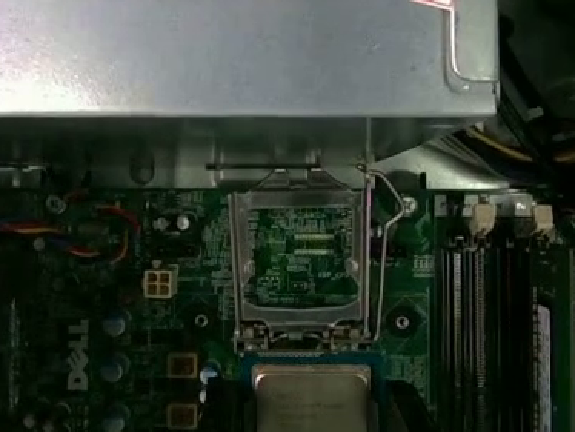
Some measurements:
I need to know which of the cpu @ (309,425) and the empty socket @ (302,257) is farther from the camera.
the empty socket
Depth reading at the point at (73,8)?
3.5 inches
Is it the point at (246,357) or the point at (500,366) that's closer to the camera?
the point at (246,357)
In this picture, how far from the camera is the point at (432,28)?
3.5 inches
How far away from the viewer does the point at (525,414) sit?
8.8 inches
I'd like the distance from the camera to the point at (299,11).
3.5 inches
How far is it from the empty socket @ (302,257) over to the cpu @ (309,425)?
3.2 inches
How far do you reckon the point at (500,366) is from the point at (299,11)?
7.1 inches
